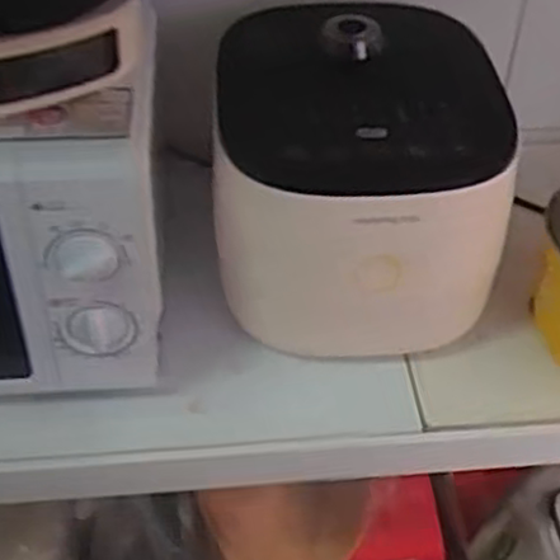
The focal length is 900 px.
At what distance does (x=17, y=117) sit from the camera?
63.2 centimetres

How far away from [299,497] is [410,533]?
160mm

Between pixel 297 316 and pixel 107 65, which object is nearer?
pixel 107 65

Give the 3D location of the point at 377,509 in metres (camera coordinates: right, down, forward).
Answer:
(0.110, 0.258, 1.030)

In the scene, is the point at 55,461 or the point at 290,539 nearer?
the point at 55,461

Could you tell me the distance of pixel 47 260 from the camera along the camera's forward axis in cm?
66.3

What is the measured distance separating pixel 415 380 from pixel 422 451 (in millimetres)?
85

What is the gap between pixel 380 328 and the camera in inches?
30.92

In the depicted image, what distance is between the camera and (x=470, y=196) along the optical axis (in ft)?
2.25

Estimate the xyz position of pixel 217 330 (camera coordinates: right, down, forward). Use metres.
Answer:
(-0.058, 0.047, 0.848)

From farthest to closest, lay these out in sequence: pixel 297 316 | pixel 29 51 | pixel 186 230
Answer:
pixel 186 230 → pixel 297 316 → pixel 29 51

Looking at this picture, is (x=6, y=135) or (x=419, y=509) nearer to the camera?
(x=6, y=135)

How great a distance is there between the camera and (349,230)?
692 mm

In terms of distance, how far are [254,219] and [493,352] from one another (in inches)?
10.66

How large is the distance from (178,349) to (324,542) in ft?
0.91

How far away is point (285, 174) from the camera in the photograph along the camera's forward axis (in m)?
0.68

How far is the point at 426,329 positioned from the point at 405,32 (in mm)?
271

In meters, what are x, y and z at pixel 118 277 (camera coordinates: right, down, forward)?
(-0.122, -0.002, 0.683)

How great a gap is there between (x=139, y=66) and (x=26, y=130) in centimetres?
10.3

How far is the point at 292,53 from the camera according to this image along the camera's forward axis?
82.3 centimetres

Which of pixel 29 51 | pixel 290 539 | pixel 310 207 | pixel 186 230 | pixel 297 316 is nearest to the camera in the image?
pixel 29 51

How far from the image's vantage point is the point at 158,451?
76.1 cm

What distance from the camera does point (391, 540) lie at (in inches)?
40.63
